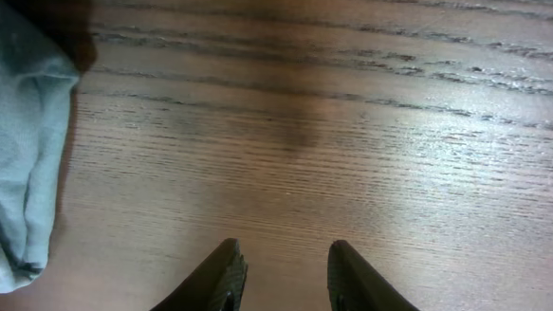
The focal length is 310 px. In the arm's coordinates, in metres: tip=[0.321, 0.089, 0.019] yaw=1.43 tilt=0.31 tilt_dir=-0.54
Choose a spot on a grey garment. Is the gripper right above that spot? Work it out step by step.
Grey garment: at (30, 75)
Where the gripper would land: (293, 183)
Gap right in the picture: about -0.077 m
Gap up in the picture: about 0.045 m
Picture right, in the arm's axes = (cos(yaw), sin(yaw)) = (cos(1.43), sin(1.43)) = (0.140, 0.990)
Picture up, in the arm's axes = (-sin(yaw), cos(yaw)) = (-0.990, 0.140)
Move = gap right * picture right + gap up * picture up = -0.077 * (0.140, 0.990) + 0.045 * (-0.990, 0.140) = (-0.055, -0.070) m
New position = tip + move = (0.321, 0.089) + (-0.055, -0.070) = (0.266, 0.019) m
Length of the move = sqrt((-0.055)^2 + (-0.070)^2) = 0.089 m
Lined up (within 0.02 m)? 0.089 >= 0.02, so no
